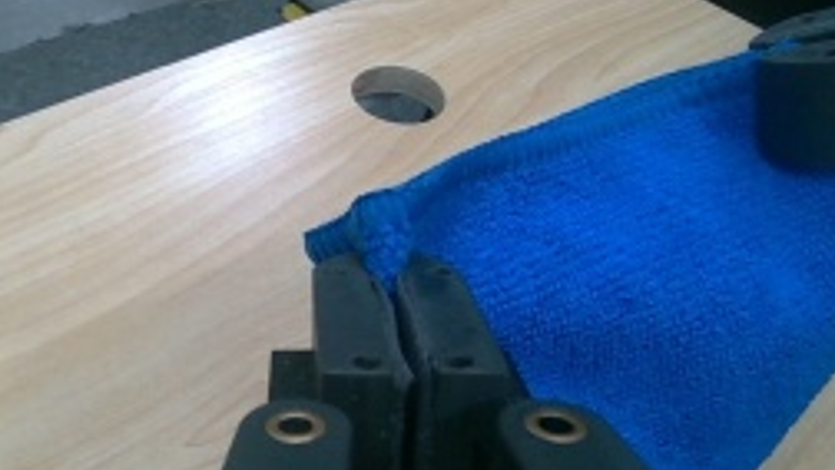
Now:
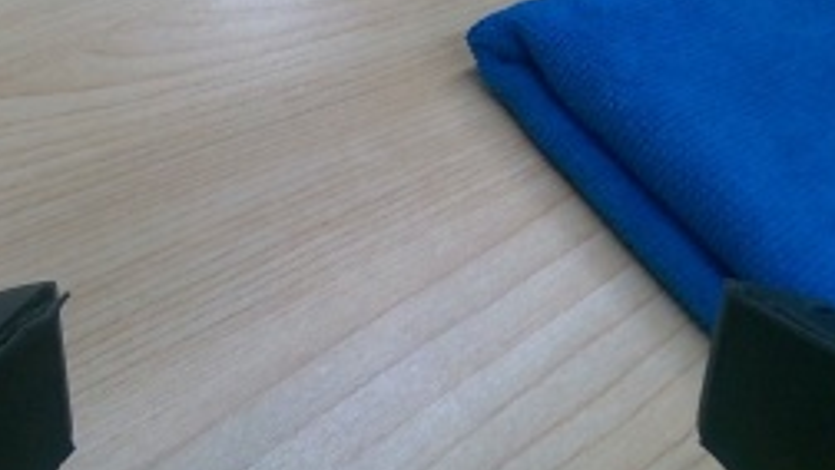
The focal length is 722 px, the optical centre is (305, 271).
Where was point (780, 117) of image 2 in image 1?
out of view
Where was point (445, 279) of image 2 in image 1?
out of view
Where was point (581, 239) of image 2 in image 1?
out of view
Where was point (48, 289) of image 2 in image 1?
on the gripper
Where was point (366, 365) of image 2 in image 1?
out of view
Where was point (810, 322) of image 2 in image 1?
on the gripper
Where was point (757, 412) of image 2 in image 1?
on the gripper
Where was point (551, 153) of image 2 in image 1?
out of view
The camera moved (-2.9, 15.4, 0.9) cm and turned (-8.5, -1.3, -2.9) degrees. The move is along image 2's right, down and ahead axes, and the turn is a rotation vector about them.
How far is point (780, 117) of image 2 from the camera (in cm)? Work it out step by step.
Same point in image 1: out of view, so can't triangulate
Depth by eye: about 17.1 cm
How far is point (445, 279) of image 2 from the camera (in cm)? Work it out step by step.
Same point in image 1: out of view, so can't triangulate
Depth by eye: about 16.0 cm
